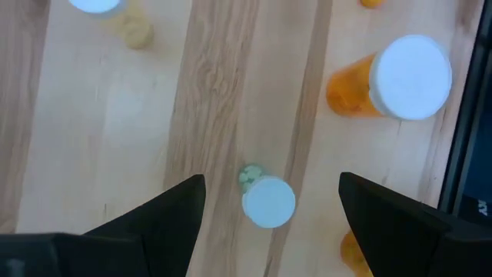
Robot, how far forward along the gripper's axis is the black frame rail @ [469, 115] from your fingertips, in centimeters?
10.8 cm in the pointing direction.
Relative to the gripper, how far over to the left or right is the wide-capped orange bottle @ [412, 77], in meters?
0.073 m right, roughly.
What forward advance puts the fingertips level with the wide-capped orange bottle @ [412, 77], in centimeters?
About 3.2 cm.
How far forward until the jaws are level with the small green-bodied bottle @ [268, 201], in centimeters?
Close to 0.6 cm.
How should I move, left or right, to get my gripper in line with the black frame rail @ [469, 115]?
Should be right.
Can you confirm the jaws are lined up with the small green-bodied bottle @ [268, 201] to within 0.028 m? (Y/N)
Y
